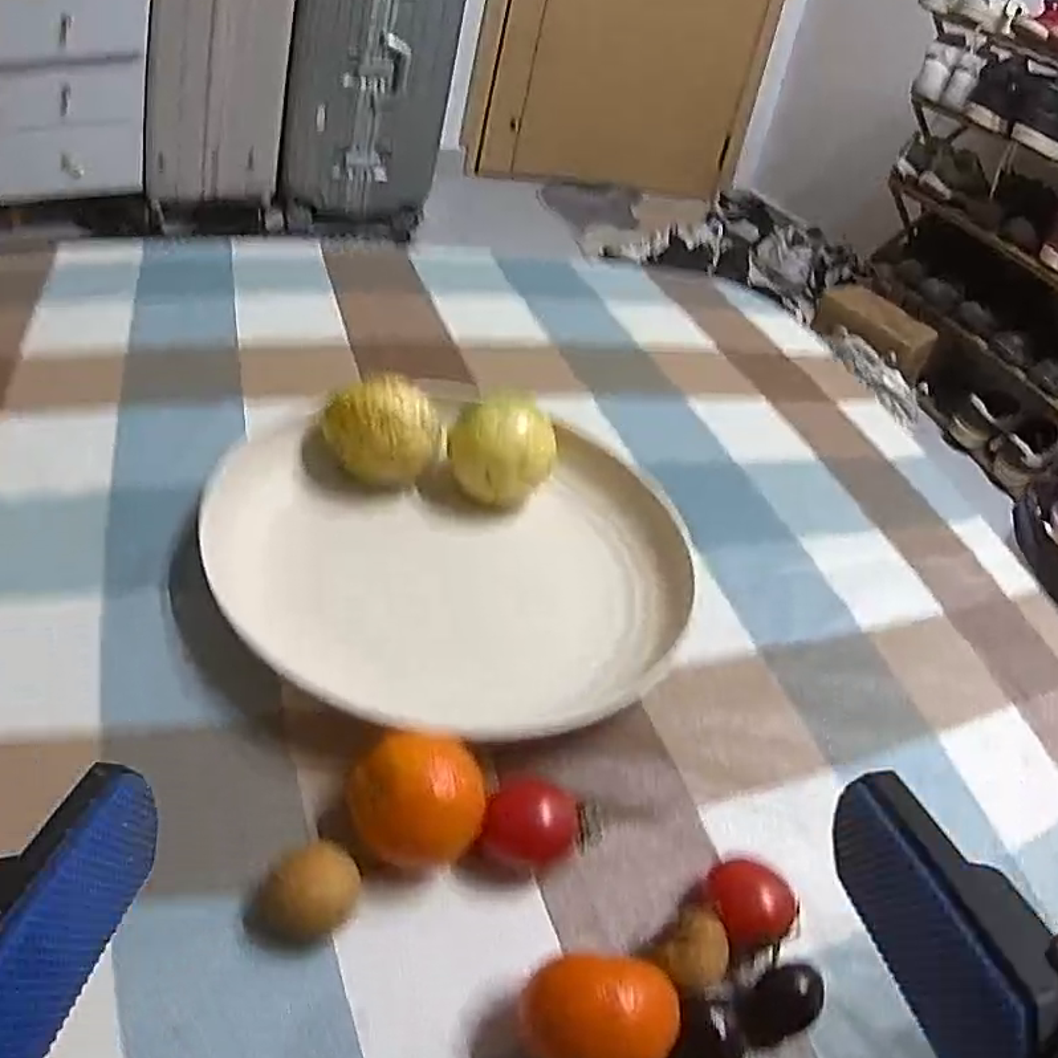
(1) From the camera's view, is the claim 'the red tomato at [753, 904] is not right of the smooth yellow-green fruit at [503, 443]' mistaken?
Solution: Yes.
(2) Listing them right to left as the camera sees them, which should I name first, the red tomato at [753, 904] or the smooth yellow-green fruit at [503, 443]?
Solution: The red tomato.
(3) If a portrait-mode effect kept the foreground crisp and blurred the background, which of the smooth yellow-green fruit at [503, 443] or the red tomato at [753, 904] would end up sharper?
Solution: The red tomato.
